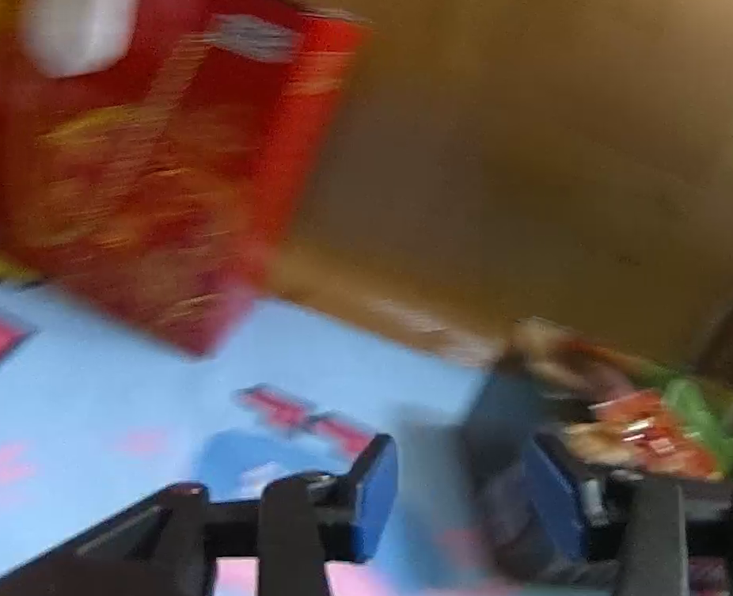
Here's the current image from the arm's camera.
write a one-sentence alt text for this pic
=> A blurry view past a gripper's two fingers shows a red package, a large brown surface and a dark container of colorful items on a light blue patterned surface.
What's the z-distance of the point at (503, 480) from the camera? Answer in cm. Digits only.
=> 26.6
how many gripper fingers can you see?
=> two
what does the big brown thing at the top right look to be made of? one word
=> cardboard
Tell me the distance from the viewpoint to the spot at (172, 546). Answer in cm. Digits only.
=> 8.0
